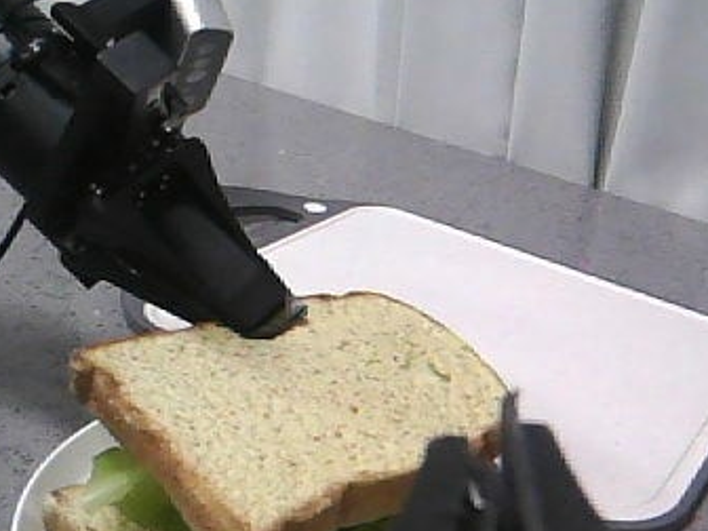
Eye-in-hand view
Can you tell how far point (582,306) is from the camera, in cm?
Answer: roughly 62.6 cm
farther from camera: point (182,293) than point (361,5)? Answer yes or no.
Answer: no
What is the distance between the camera and point (287,222), in cm?
Answer: roughly 71.6 cm
Point (403,401) — depth, in cm?
Answer: roughly 39.1 cm
How far off is point (140,399) from whoever took this picture, in cm?
Answer: roughly 36.9 cm
